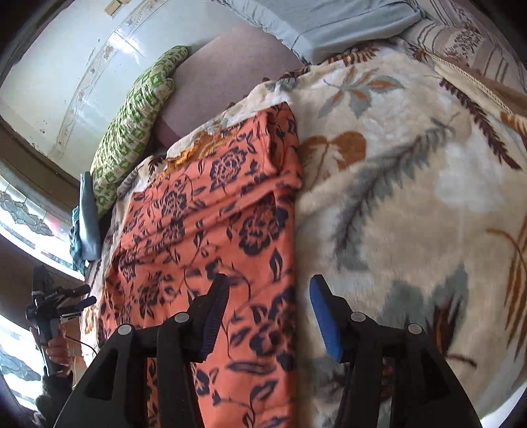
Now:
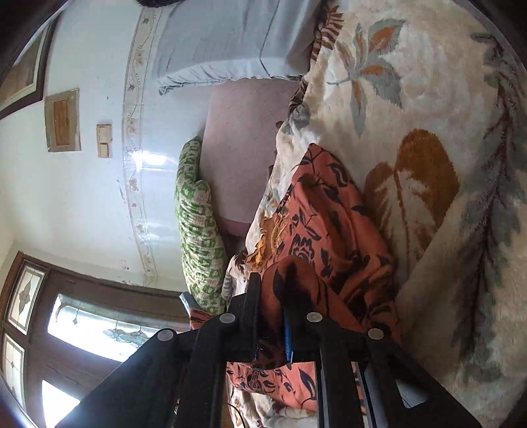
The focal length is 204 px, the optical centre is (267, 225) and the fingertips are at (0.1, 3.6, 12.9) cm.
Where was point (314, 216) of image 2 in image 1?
[265, 136]
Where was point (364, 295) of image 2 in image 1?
[275, 191]
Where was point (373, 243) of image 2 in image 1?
[295, 167]
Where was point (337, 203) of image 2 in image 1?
[280, 140]
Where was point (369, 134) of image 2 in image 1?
[326, 120]
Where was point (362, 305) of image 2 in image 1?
[270, 197]
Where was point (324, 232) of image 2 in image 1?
[265, 148]
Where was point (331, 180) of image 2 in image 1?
[284, 127]
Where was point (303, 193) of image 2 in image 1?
[264, 121]
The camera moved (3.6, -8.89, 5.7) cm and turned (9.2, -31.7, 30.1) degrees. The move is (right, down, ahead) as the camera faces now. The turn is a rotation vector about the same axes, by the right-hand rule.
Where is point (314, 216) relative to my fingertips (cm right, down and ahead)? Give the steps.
In image 1: (265, 136)
Lens distortion: too large to triangulate
Depth by eye ≈ 20.1 cm
Right of the camera ≈ 4.8 cm
Down from the camera ≈ -0.9 cm
From the fingertips = (right, down, depth) - fingertips = (4.8, -0.9, 20.1) - (0.1, 3.6, 12.9) = (4.7, -4.5, 7.2) cm
Between the fingers? no
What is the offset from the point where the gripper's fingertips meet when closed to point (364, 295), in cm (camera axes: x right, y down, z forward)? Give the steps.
In image 1: (275, 191)
Lens distortion: too large to triangulate
Depth by eye ≈ 13.6 cm
Right of the camera ≈ 7.4 cm
Down from the camera ≈ 5.3 cm
From the fingertips = (right, down, depth) - fingertips = (7.4, 5.3, 13.6) - (0.1, 3.6, 12.9) = (7.3, 1.7, 0.7) cm
Between the fingers? no
